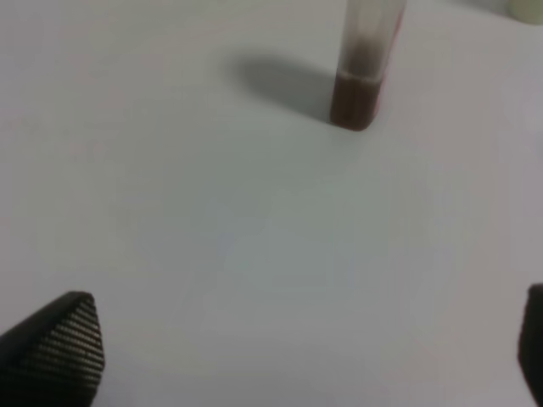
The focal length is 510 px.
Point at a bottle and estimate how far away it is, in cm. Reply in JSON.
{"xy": [361, 77], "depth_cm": 39.2}
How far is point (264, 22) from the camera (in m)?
0.541
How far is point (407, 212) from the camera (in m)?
0.382
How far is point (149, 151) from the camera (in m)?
0.415
